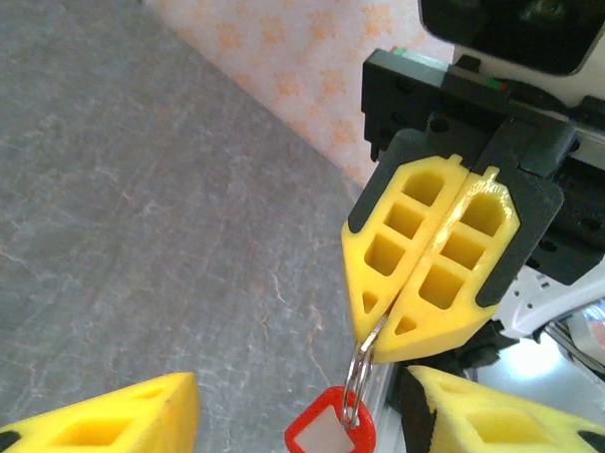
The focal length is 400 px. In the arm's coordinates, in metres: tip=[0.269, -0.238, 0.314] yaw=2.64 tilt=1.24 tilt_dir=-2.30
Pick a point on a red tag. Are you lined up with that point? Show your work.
Red tag: pixel (325, 448)
Where the gripper would land, going straight down: below the image
Error right in the image ~ 0.026 m
Error up in the image ~ -0.004 m
Image right, in the arm's axes = (cos(yaw), sin(yaw)) = (cos(2.64), sin(2.64)) = (-0.877, 0.481)
Image up, in the arm's axes = (-sin(yaw), cos(yaw)) = (-0.481, -0.877)
Move = error right * image right + error up * image up = 0.026 * (-0.877, 0.481) + (-0.004) * (-0.481, -0.877) = (-0.021, 0.016) m
Goal = tip + move = (0.269, -0.238) + (-0.021, 0.016) = (0.248, -0.222) m
Length of the move = sqrt((-0.021)**2 + 0.016**2) = 0.026 m
Lined up (within 0.02 m)? 0.026 >= 0.02, so no
